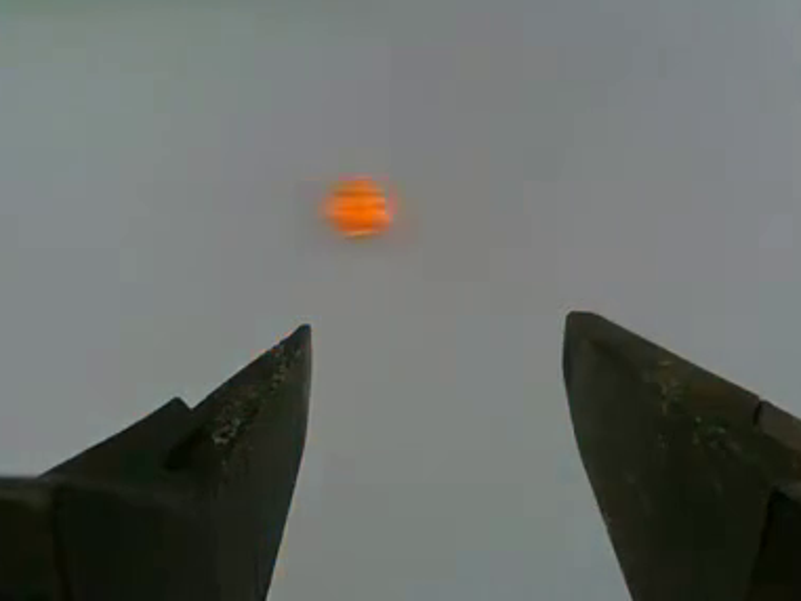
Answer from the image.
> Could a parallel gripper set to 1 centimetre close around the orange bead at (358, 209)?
no
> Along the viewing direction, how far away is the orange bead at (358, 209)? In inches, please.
That's 10.9 inches.
